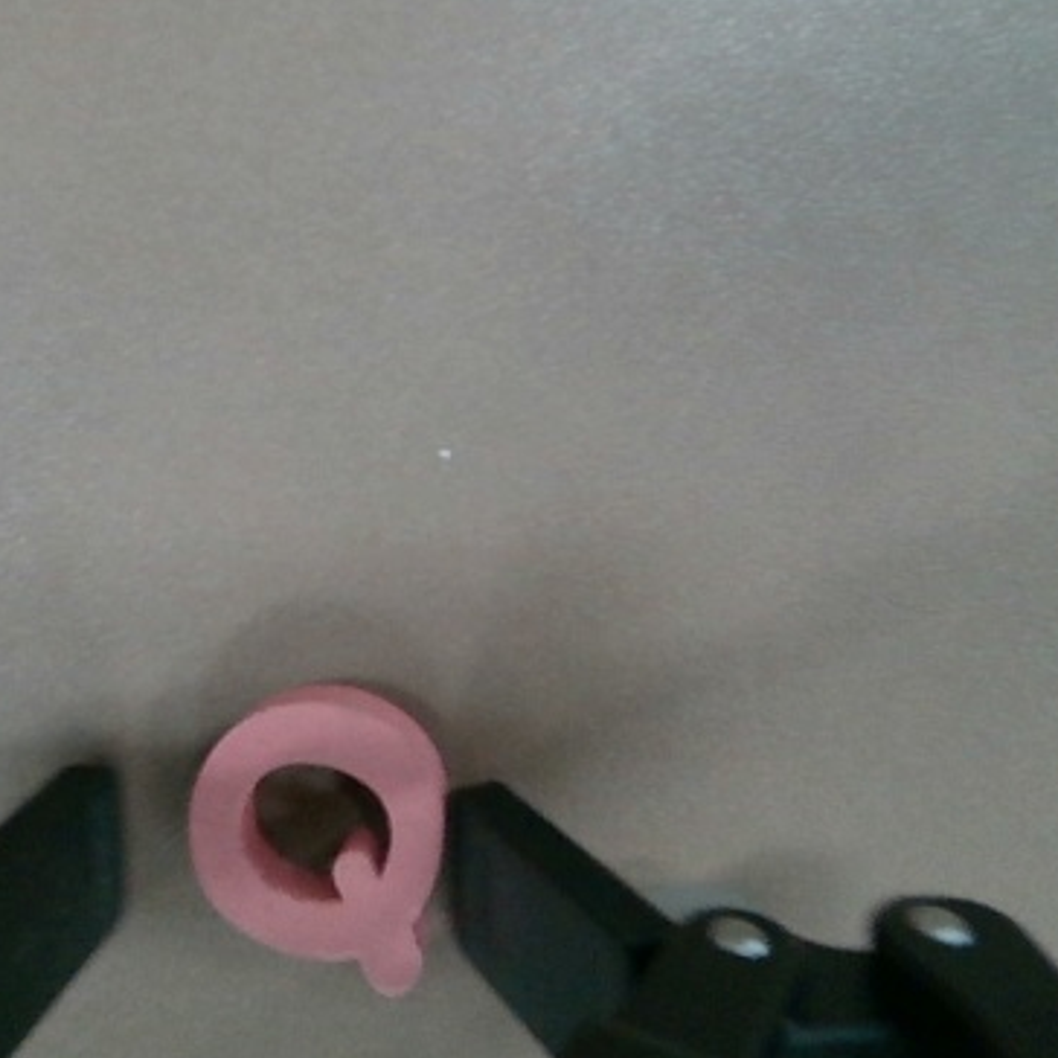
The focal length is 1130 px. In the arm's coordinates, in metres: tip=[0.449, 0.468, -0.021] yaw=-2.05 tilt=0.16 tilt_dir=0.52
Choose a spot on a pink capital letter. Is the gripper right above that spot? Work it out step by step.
Pink capital letter: at (321, 832)
Where the gripper would land: (290, 800)
Error right in the image ~ 0.007 m
Error up in the image ~ 0.001 m
Image right, in the arm's axes = (cos(yaw), sin(yaw)) = (cos(-2.05), sin(-2.05)) = (-0.461, -0.887)
Image up, in the arm's axes = (-sin(yaw), cos(yaw)) = (0.887, -0.461)
Move = error right * image right + error up * image up = 0.007 * (-0.461, -0.887) + 0.001 * (0.887, -0.461) = (-0.002, -0.007) m
New position = tip + move = (0.449, 0.468) + (-0.002, -0.007) = (0.447, 0.461) m
Length of the move = sqrt((-0.002)**2 + (-0.007)**2) = 0.007 m
Lined up (within 0.02 m)? 0.007 < 0.02, so yes
